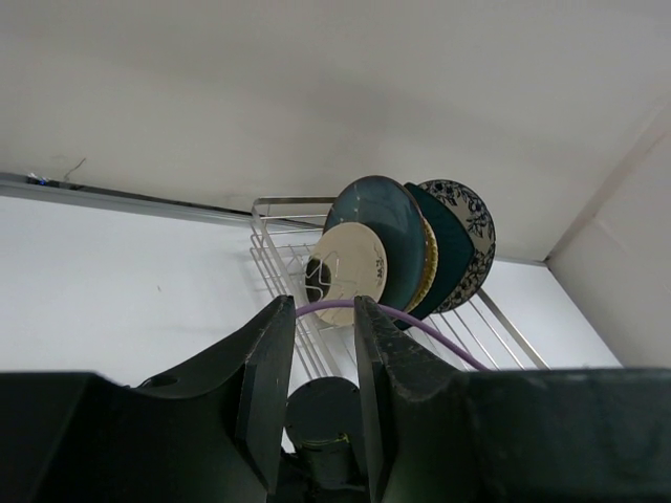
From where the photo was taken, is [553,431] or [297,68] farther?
[297,68]

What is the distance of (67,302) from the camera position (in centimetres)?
49.3

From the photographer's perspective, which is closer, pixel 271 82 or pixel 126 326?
pixel 126 326

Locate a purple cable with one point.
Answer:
[428, 329]

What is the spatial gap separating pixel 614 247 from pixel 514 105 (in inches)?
17.01

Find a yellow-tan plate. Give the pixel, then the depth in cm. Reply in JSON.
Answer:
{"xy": [431, 259], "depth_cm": 56.3}

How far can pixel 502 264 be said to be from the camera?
93.5 cm

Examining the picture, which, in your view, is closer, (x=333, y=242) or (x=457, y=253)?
(x=457, y=253)

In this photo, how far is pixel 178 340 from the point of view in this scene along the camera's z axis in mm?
510

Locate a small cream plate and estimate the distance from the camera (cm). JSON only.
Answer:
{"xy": [351, 267], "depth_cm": 58.5}

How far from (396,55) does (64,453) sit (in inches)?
26.44

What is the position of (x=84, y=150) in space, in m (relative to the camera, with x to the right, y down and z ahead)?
(-0.377, -0.159, 0.601)

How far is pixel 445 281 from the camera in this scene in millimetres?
565

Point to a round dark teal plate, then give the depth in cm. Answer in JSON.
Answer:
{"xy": [383, 210], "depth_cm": 56.2}

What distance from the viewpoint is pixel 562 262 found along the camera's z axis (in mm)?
1021

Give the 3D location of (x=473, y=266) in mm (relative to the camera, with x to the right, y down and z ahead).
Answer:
(186, 13, 565)

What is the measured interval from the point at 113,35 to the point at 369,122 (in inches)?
14.90

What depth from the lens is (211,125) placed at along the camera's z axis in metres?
0.621

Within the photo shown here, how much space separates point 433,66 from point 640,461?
695 mm

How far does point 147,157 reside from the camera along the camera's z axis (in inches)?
24.87

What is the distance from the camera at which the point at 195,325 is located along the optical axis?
0.535 m

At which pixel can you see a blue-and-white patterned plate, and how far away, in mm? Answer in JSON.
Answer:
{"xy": [469, 210], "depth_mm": 621}
